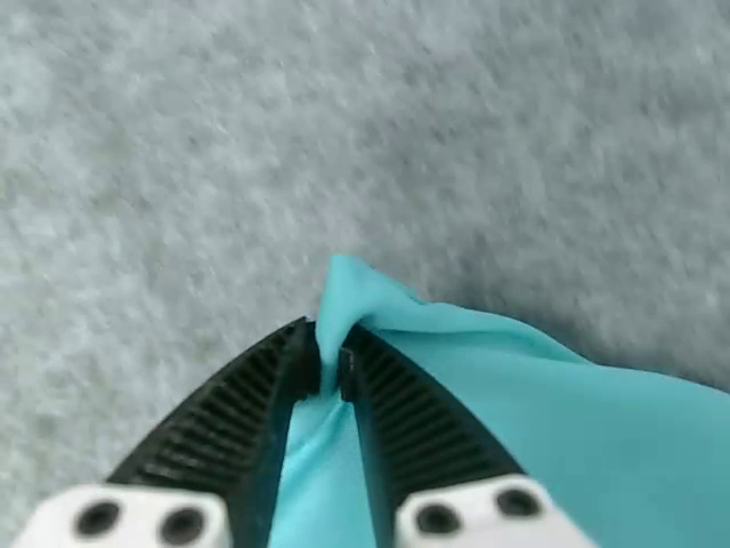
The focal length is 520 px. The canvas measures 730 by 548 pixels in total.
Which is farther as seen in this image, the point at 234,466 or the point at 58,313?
the point at 58,313

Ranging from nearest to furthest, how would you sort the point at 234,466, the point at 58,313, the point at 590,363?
the point at 234,466, the point at 590,363, the point at 58,313

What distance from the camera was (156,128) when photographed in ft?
0.533

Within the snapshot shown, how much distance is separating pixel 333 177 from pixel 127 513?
0.362 ft

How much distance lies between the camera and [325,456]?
14.6 cm

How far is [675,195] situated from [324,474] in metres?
0.131

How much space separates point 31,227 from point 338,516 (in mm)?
133

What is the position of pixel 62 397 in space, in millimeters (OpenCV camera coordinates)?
(-98, 43, 173)

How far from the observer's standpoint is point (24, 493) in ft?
0.580

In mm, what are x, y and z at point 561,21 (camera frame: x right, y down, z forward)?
(59, -71, 151)

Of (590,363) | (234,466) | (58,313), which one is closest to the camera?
(234,466)

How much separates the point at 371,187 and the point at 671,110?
9.0 cm

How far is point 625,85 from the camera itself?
5.96 inches

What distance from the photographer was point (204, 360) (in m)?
0.169

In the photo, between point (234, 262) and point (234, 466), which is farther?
point (234, 262)

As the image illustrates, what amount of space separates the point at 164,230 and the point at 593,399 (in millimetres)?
137

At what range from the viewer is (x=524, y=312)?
0.523ft

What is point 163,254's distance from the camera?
0.166m

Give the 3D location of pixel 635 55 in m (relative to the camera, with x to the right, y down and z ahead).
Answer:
(0.080, -0.061, 0.150)

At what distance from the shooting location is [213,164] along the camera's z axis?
0.163m

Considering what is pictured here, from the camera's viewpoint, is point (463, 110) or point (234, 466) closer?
point (234, 466)

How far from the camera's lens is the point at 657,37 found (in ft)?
0.489

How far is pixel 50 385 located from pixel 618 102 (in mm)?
199
